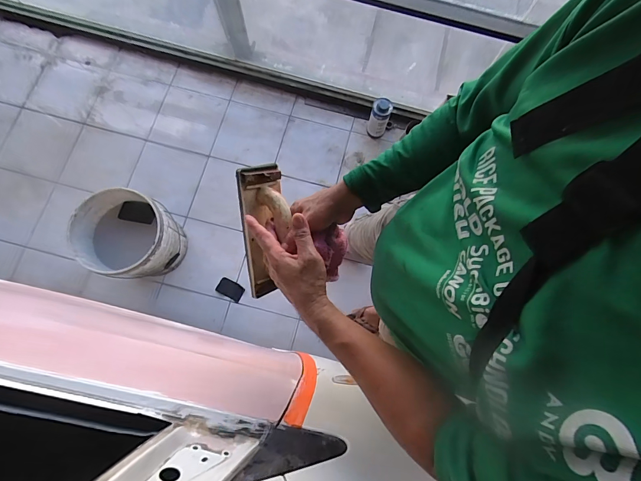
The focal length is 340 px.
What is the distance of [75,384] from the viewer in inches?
20.37

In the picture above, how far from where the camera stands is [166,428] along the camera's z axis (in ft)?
1.593

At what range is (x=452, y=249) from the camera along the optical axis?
339 mm

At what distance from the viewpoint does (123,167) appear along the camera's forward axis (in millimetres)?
1599

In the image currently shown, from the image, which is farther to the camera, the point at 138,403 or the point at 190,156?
the point at 190,156

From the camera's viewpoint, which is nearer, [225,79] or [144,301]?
[144,301]

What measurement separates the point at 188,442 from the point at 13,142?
182.1cm

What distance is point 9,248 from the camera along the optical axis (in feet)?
5.066

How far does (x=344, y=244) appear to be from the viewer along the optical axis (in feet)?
2.011

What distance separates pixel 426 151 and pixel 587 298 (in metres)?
0.307

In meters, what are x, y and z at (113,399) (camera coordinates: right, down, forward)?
(-0.301, 0.231, 0.512)

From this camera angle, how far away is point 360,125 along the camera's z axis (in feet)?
5.314

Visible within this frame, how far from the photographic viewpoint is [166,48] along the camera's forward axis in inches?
66.54

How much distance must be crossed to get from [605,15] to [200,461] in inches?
24.05

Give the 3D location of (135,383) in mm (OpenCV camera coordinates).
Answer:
(-286, 221, 542)

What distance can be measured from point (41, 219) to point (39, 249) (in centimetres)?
13.6

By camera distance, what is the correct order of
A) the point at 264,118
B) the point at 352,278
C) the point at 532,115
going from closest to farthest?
1. the point at 532,115
2. the point at 352,278
3. the point at 264,118

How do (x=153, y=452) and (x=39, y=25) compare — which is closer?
(x=153, y=452)

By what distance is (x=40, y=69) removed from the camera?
1.802 metres

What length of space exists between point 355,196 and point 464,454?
1.135 feet

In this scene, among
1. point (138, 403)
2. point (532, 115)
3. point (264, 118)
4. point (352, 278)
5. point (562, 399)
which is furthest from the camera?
point (264, 118)

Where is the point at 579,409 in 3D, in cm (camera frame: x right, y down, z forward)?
(15.0, 9.8, 19.1)

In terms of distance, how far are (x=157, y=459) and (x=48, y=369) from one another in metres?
0.239
